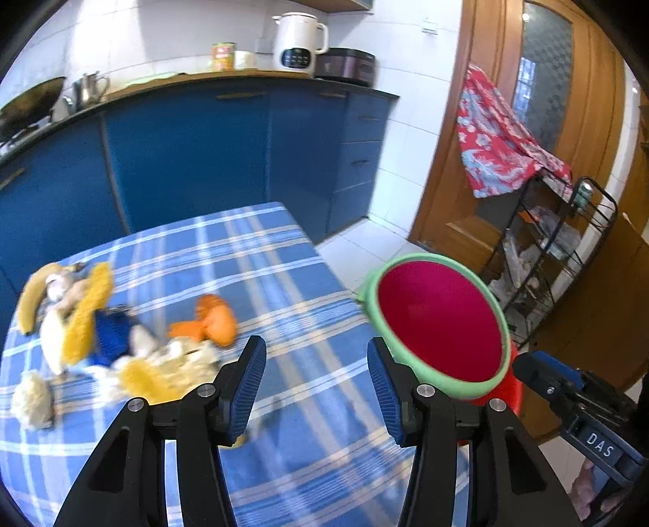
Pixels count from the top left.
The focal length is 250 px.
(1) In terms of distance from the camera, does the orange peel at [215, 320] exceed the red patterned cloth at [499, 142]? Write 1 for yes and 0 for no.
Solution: 0
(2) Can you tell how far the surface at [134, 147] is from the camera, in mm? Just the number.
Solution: 392
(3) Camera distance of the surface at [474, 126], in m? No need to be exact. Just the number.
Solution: 0.79
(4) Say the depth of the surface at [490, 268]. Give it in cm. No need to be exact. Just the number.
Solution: 106
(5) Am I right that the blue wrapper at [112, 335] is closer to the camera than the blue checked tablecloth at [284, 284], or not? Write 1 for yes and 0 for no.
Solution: 1
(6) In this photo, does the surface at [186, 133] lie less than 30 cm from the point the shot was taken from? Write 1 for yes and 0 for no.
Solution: 0
